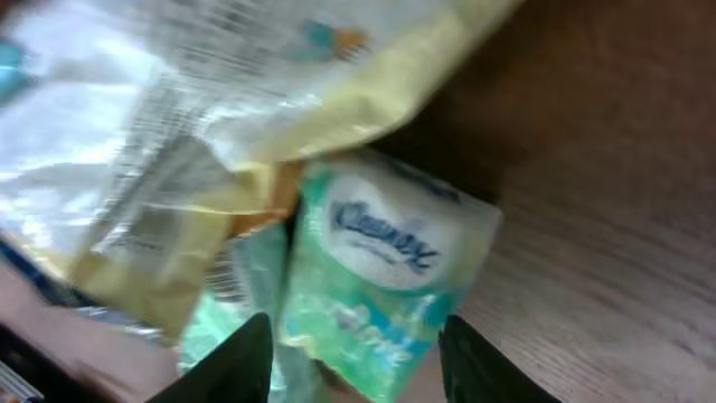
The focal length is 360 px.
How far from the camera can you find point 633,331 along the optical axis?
0.106 metres

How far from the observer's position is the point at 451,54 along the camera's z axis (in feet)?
0.256

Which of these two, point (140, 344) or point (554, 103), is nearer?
point (554, 103)

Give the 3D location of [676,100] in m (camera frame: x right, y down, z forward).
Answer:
(0.074, -0.023, 0.083)

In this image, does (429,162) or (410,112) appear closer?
(410,112)

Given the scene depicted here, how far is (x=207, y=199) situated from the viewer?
105mm

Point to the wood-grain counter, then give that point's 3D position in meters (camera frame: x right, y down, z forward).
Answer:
(627, 224), at (0.073, 0.007, 0.097)

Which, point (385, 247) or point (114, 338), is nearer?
point (385, 247)

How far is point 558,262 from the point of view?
0.108 m

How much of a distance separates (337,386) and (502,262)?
3.94 inches

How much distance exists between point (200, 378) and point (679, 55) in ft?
0.386

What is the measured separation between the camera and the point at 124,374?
27.3cm

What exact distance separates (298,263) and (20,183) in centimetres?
8.4

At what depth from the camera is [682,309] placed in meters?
0.099

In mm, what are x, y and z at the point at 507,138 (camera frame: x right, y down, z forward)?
(42, -17, 101)

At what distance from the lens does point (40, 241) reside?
0.356ft

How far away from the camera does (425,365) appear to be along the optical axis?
5.63 inches

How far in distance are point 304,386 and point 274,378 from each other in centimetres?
1.8

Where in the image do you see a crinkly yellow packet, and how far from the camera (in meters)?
(369, 112), 0.086 meters
